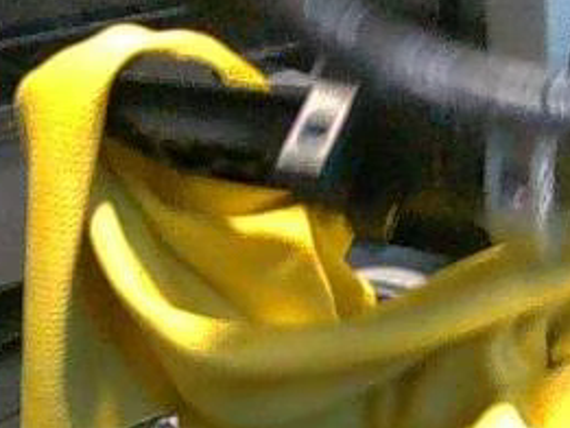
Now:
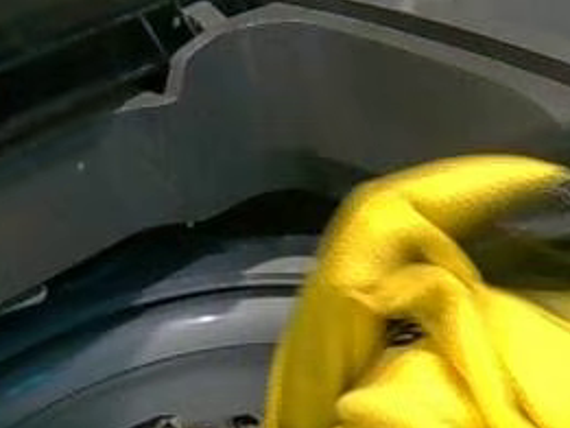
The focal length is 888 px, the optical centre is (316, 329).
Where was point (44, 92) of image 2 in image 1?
hidden
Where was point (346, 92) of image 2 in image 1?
hidden
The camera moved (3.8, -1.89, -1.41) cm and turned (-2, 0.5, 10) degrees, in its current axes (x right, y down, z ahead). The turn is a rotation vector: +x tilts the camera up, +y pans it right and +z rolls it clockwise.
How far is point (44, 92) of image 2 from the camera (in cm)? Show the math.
Match in image 1: hidden, so can't triangulate
Depth ≈ 40.2 cm
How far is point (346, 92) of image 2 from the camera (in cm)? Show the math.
Match in image 1: hidden, so can't triangulate
Depth ≈ 40.3 cm
